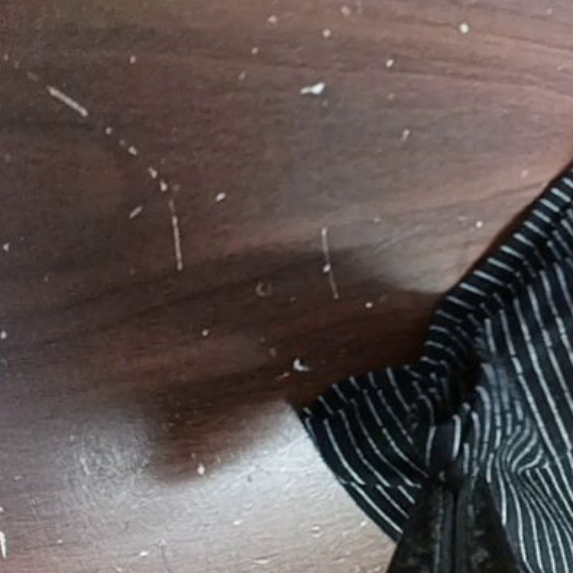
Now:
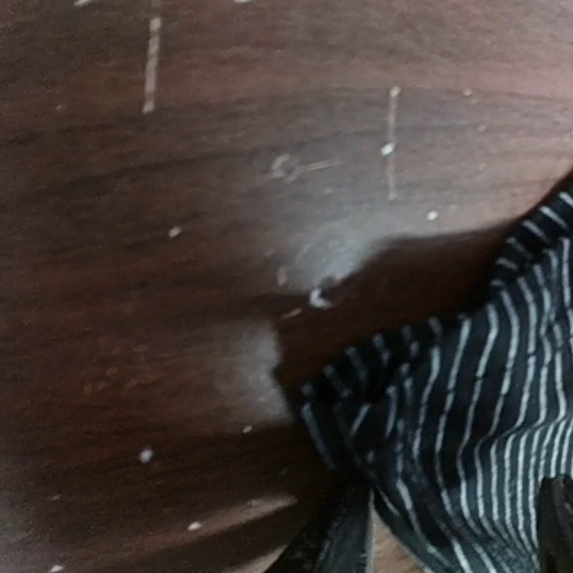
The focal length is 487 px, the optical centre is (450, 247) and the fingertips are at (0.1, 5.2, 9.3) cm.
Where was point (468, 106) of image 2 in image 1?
[379, 228]
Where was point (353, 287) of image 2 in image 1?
[322, 356]
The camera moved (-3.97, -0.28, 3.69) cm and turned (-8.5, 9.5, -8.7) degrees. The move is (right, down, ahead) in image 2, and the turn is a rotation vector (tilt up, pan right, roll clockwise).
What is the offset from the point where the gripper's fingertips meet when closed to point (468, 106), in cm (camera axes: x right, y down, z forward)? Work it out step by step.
Same point in image 1: (379, 228)
Lens distortion: small
Without the rotation = (379, 228) rotated by (8.5, -9.5, 8.7) degrees = (301, 135)
Shift in x = 301 - 468 = -167 px
Pixels from centre = 301 - 450 = -149 px
Depth = (focal length · move right - pixels from centre · move ahead) / shift = (487 · (-3.97) - (-149) · 3.69) / (-167) = (-1933.39 - (-549.81)) / (-167) = -1383.58 / (-167) = 8.3 cm
Right of the camera = (x - centre x) · depth / focal length = (468 - 450) · 8.3 / 487 = 0.3 cm
Down from the camera = (y - centre y) · depth / focal length = (106 - 247) · 8.3 / 487 = -2.4 cm
From the fingertips = (right, down, depth) - fingertips = (0.3, -2.4, 8.3) - (0.1, 5.2, 9.3) = (0.2, -7.6, -1.0) cm
Between the fingers? no
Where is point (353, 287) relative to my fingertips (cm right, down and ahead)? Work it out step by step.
Same point in image 1: (322, 356)
Lens distortion: small
Without the rotation = (322, 356) rotated by (8.5, -9.5, 8.7) degrees = (224, 259)
Shift in x = 224 - 353 = -129 px
Pixels from centre = 224 - 450 = -226 px
Depth = (focal length · move right - pixels from centre · move ahead) / shift = (487 · (-3.97) - (-226) · 3.69) / (-129) = (-1933.39 - (-833.94)) / (-129) = -1099.45 / (-129) = 8.5 cm
Right of the camera = (x - centre x) · depth / focal length = (353 - 450) · 8.5 / 487 = -1.7 cm
Down from the camera = (y - centre y) · depth / focal length = (287 - 247) · 8.5 / 487 = 0.7 cm
From the fingertips = (right, down, depth) - fingertips = (-1.7, 0.7, 8.5) - (0.1, 5.2, 9.3) = (-1.8, -4.5, -0.8) cm
Between the fingers? no
